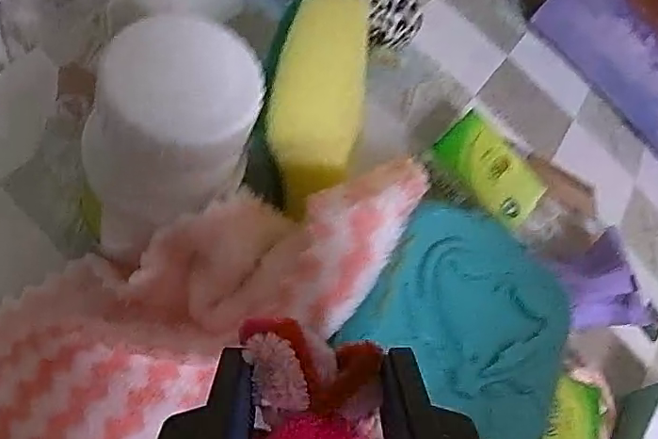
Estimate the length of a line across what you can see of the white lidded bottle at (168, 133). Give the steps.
Physical size: about 7.9 cm
Edge pixels: (146, 247), (192, 16)
Apparent size = sqrt((192 - 146)^2 + (247 - 16)^2) = 236 px
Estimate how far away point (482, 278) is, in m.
0.188
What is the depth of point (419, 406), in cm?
9.4
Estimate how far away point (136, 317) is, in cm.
18.6
